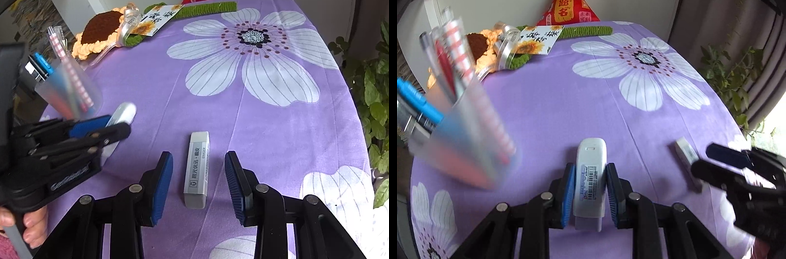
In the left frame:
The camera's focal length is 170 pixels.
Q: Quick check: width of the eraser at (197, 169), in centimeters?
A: 1.7cm
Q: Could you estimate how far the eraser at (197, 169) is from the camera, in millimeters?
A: 127mm
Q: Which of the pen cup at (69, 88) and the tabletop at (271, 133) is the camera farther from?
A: The pen cup
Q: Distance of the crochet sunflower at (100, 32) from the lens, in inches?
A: 12.4in
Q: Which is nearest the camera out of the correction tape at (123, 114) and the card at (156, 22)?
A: The correction tape
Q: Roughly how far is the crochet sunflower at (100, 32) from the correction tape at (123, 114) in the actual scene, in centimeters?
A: 26.9cm
